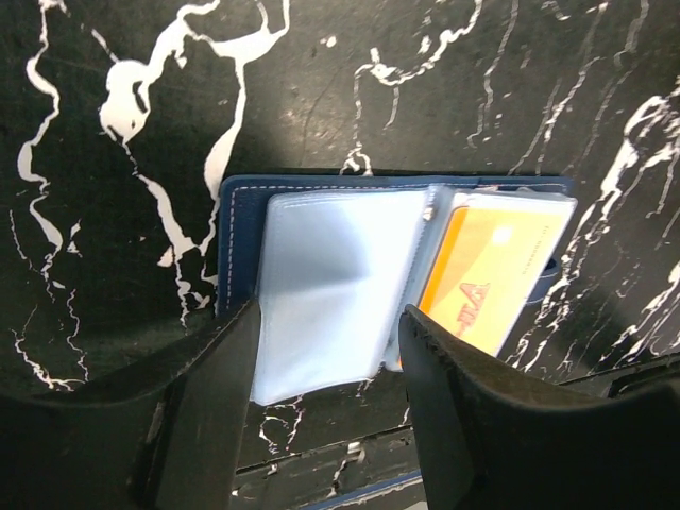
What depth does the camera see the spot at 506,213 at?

About 165 millimetres.

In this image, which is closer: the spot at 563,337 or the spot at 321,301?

The spot at 321,301.

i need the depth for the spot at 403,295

About 177 millimetres.

